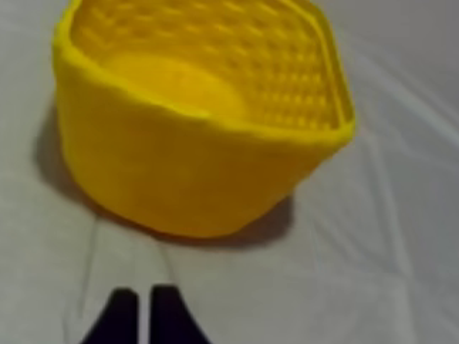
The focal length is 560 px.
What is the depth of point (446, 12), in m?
0.620
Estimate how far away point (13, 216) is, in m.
0.322
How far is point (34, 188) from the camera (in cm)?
34.3
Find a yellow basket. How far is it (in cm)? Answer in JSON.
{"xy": [235, 141], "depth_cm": 27.2}
